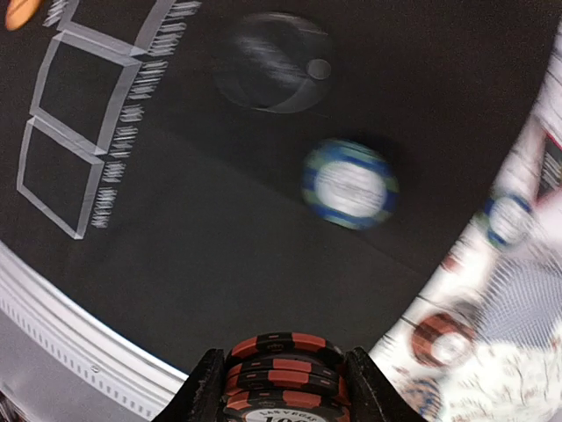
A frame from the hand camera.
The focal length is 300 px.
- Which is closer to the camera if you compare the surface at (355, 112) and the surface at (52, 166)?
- The surface at (355, 112).
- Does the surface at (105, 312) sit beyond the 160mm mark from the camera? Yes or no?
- Yes.
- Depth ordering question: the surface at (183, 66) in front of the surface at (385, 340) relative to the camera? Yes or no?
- Yes.
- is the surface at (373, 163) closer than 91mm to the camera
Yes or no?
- No.
